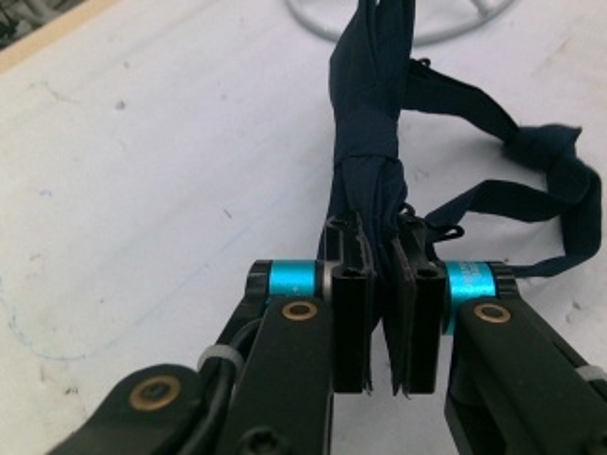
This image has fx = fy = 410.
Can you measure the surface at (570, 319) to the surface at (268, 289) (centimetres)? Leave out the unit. 10.2
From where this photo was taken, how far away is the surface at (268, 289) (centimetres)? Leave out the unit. 8.6
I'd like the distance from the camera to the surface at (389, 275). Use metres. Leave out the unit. 0.092
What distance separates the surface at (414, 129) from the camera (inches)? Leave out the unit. 6.9
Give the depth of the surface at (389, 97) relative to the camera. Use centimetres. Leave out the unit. 12.6
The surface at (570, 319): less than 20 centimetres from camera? Yes.
